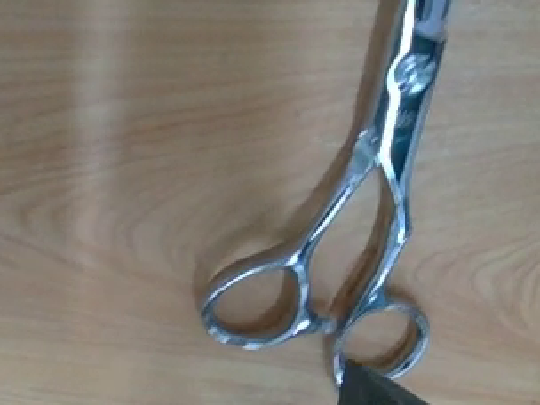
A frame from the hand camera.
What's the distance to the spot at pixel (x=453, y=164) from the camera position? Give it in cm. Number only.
17.7
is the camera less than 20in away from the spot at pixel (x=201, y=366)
yes
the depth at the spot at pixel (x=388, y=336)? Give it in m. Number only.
0.196
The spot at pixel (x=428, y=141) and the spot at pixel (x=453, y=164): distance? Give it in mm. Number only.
8
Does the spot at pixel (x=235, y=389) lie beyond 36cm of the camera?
no
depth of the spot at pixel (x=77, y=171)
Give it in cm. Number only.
16.8
